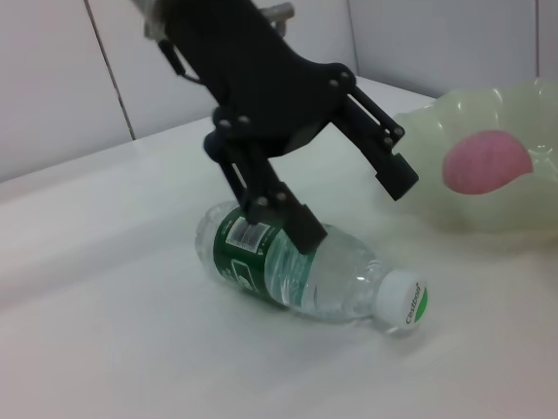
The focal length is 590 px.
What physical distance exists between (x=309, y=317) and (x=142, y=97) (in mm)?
535

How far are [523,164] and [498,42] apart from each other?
0.740ft

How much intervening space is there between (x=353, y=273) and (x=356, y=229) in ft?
0.440

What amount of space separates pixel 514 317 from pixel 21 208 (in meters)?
0.549

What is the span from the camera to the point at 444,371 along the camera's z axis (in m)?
0.327

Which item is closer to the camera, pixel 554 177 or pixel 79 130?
pixel 554 177

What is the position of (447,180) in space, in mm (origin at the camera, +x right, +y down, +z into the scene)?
(132, -23, 458)

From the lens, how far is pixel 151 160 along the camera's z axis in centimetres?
74.1

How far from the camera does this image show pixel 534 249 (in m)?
0.411

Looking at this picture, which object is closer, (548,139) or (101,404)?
(101,404)

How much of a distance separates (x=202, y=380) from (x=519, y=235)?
247 mm

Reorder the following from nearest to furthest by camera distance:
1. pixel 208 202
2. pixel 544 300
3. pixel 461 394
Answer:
1. pixel 461 394
2. pixel 544 300
3. pixel 208 202

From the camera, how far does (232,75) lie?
0.301 meters

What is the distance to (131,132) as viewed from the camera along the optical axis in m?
0.840

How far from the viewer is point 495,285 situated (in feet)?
1.263

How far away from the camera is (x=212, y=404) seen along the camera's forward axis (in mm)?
343

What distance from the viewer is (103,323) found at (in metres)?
0.441

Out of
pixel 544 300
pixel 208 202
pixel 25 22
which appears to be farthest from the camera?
pixel 25 22

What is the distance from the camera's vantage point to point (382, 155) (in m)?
0.336

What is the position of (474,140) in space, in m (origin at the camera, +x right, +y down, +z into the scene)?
(0.149, -0.053, 0.446)

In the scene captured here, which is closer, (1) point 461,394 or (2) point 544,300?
(1) point 461,394

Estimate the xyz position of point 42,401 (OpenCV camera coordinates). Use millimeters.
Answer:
(-148, 120, 377)
